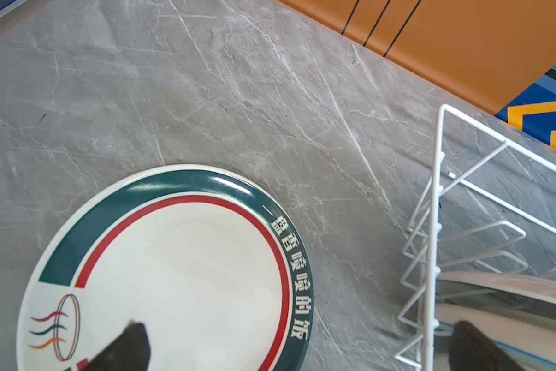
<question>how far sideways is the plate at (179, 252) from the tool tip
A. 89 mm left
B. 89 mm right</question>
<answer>A.</answer>
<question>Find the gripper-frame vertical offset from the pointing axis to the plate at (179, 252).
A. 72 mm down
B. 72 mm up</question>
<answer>A.</answer>
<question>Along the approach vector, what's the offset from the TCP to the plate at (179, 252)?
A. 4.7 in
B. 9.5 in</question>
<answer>A.</answer>
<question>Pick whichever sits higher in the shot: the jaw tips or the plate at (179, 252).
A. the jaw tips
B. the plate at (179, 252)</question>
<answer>B.</answer>
